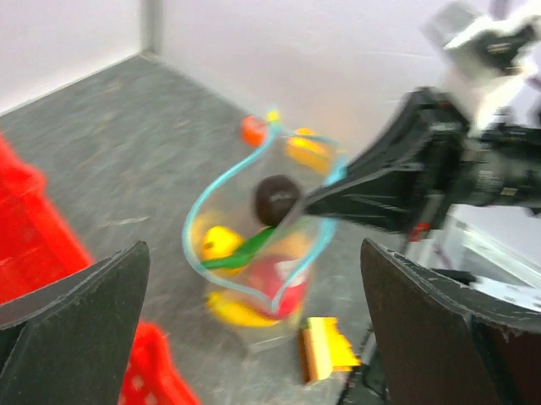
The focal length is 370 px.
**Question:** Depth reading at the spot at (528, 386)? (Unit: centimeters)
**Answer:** 6.0

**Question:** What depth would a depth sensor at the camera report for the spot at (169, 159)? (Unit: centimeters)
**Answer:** 64.9

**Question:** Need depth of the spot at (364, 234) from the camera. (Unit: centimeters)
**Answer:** 65.6

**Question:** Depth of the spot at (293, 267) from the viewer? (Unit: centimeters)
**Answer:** 32.9

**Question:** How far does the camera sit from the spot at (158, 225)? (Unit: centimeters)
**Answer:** 55.8

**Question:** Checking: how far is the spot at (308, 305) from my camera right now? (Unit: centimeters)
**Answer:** 53.9

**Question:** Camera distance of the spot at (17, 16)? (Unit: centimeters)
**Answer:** 57.1

